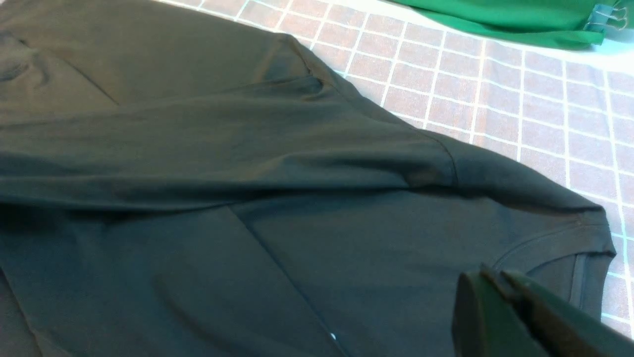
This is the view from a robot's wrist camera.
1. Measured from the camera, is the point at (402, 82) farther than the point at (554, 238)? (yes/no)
yes
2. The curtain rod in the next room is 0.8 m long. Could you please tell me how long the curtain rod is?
0.8 m
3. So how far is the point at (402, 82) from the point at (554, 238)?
It comes to 23.3 cm.
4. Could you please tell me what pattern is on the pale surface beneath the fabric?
A grid of checks
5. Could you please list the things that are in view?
Dark seamed fabric, pale checked surface, green material, a clip-like object, blurry dark shape
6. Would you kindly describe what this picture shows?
A dark, seamed piece of fabric lies folded over itself on a pale checked surface, with some green material near the top edge and a blurry dark shape at the bottom.
